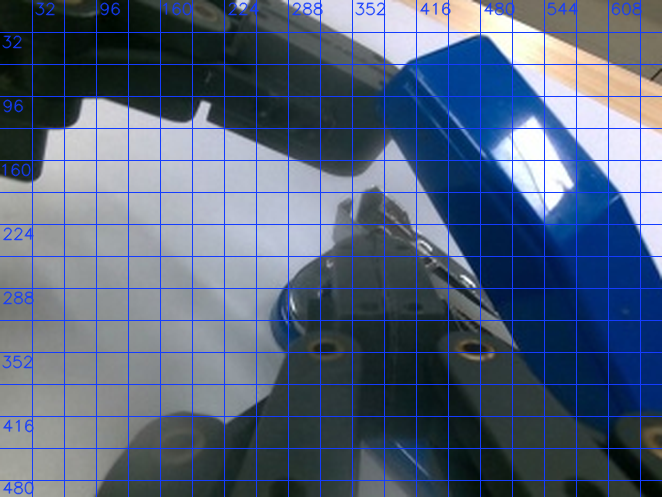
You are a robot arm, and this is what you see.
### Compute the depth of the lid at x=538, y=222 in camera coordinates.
Its depth is about 8.0 cm.

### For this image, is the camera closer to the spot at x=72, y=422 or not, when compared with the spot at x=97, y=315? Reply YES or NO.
YES.

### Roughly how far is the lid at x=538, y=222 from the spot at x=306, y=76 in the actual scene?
It comes to 5.2 cm.

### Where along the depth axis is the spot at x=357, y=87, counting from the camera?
Its depth is about 9.4 cm.

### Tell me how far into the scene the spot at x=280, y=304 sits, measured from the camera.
Looks like 14.0 cm.

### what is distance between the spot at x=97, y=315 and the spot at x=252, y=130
My estimate is 8.4 cm.

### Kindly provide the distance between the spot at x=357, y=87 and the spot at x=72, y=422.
About 11.1 cm apart.

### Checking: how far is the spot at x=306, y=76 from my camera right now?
It's 9.2 cm away.

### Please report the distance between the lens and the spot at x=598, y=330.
About 8.5 cm from the camera.

